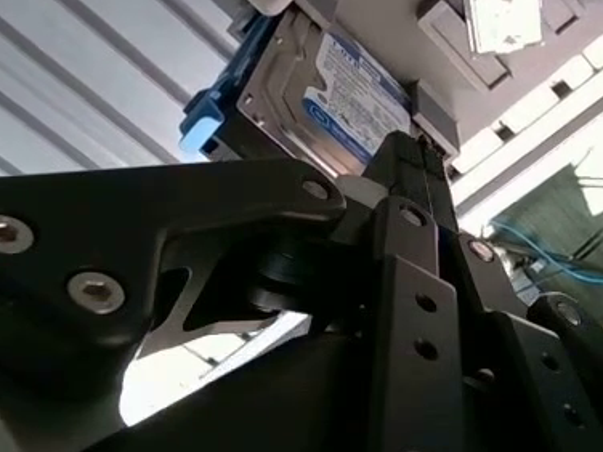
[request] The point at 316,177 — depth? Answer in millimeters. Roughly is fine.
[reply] 118 mm.
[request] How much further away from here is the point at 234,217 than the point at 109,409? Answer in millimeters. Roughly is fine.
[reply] 22 mm.
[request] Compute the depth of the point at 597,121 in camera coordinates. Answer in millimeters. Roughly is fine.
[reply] 348 mm.
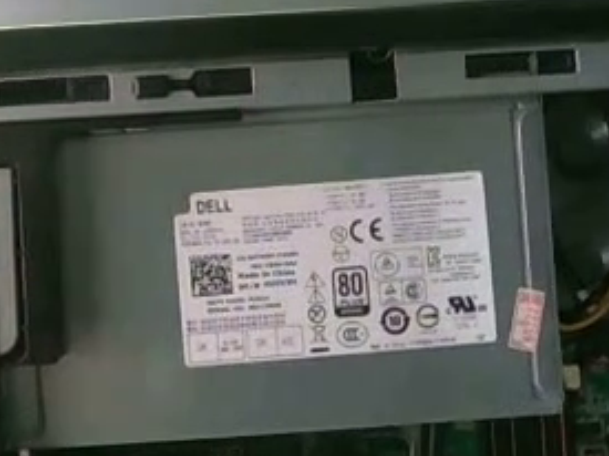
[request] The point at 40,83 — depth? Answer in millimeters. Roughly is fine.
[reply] 198 mm.
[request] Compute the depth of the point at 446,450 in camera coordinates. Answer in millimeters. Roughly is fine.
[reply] 373 mm.
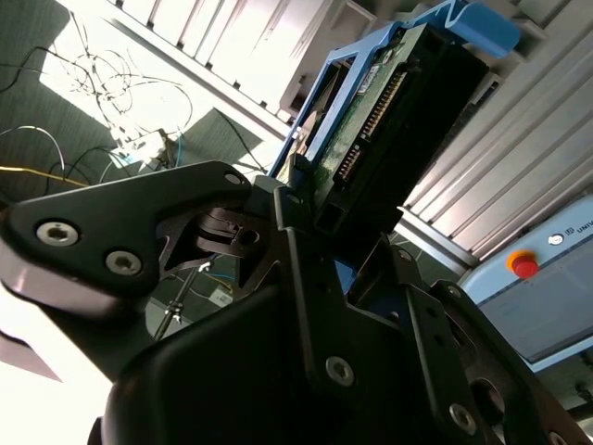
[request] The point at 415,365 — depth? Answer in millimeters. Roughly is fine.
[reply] 83 mm.
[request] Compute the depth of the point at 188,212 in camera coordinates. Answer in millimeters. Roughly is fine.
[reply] 97 mm.
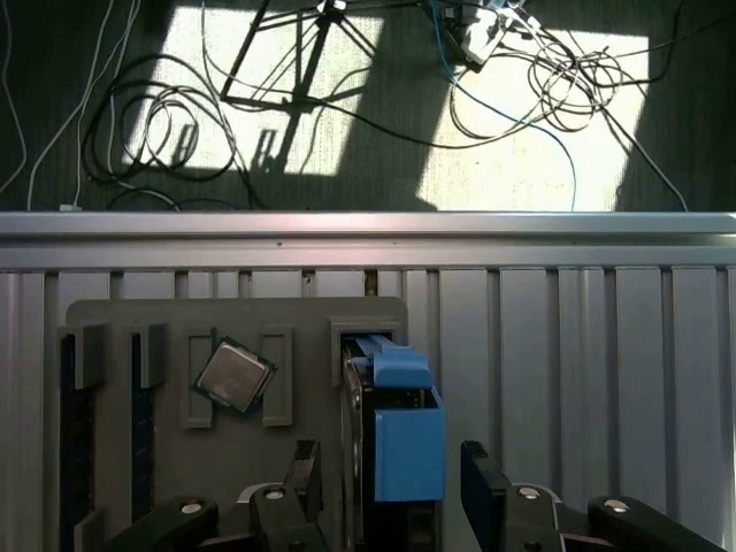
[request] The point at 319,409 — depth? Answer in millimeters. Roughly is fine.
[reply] 276 mm.
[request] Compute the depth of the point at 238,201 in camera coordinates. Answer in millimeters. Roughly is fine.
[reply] 1117 mm.
